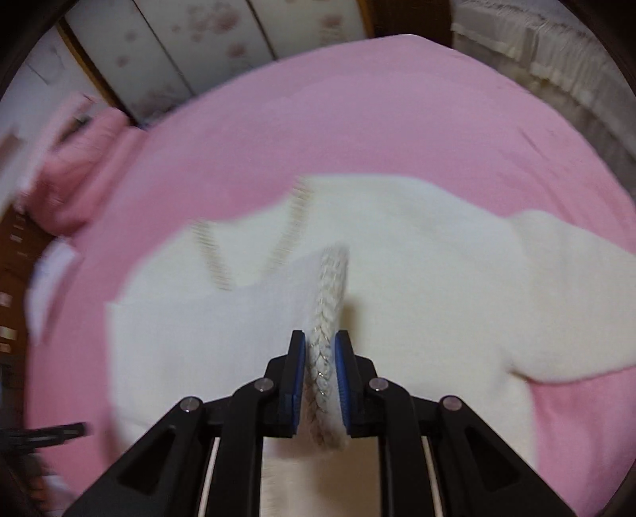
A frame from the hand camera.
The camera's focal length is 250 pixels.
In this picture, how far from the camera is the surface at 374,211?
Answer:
roughly 25.7 centimeters
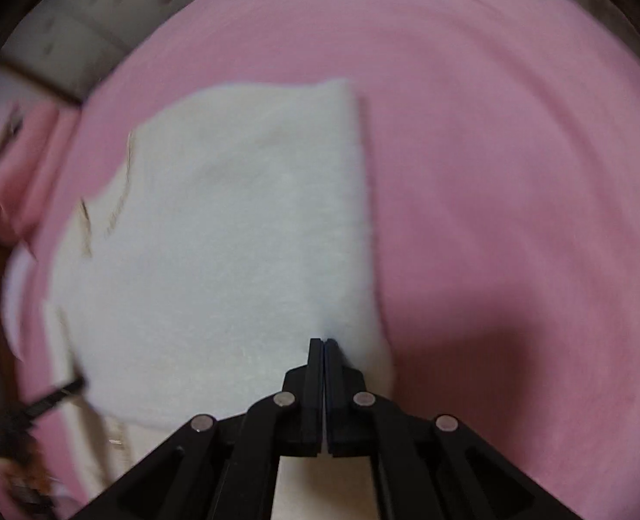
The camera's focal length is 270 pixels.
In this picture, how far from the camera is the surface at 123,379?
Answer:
roughly 15.6 centimeters
